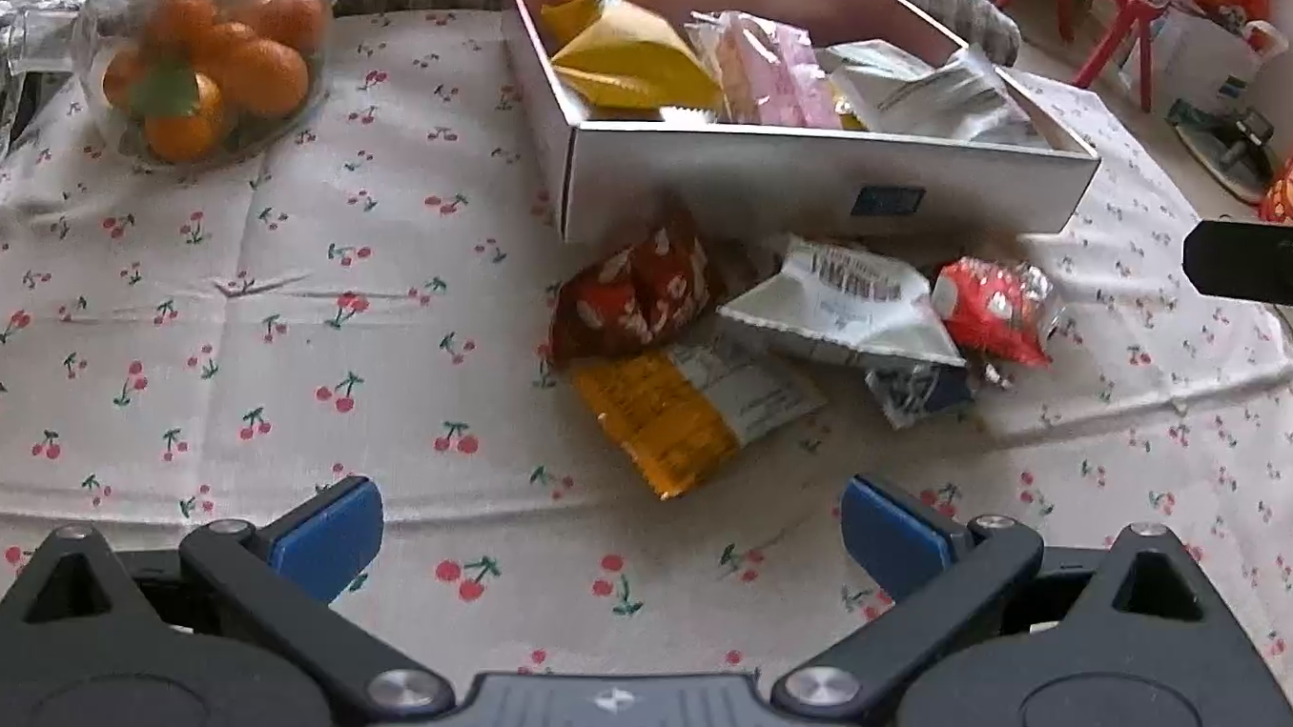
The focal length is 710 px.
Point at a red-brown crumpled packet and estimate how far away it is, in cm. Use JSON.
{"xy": [642, 289], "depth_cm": 23.0}
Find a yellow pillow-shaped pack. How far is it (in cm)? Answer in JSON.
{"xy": [627, 65], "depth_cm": 27.1}
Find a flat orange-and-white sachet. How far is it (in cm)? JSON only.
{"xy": [680, 413], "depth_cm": 21.3}
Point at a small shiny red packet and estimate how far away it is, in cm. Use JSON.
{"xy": [995, 308], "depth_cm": 21.7}
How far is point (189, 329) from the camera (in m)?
0.227
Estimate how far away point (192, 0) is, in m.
0.256
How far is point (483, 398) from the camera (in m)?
0.225
